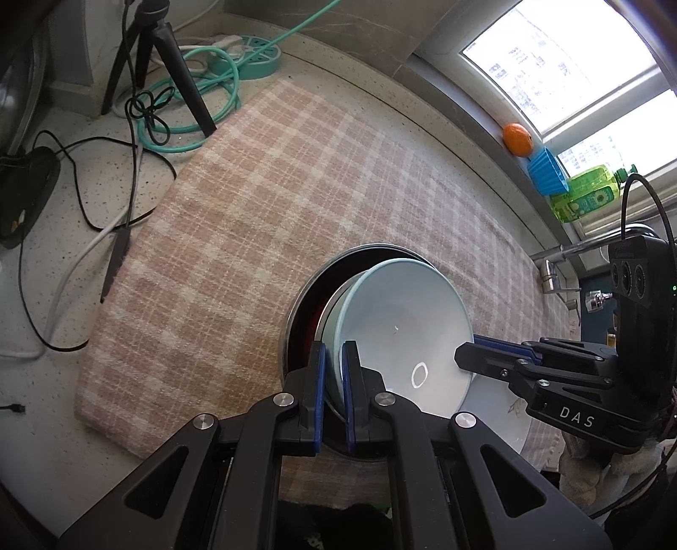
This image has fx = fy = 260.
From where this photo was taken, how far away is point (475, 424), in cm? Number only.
6.2
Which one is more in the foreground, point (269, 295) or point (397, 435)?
point (397, 435)
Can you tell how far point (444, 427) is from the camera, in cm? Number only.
6.9
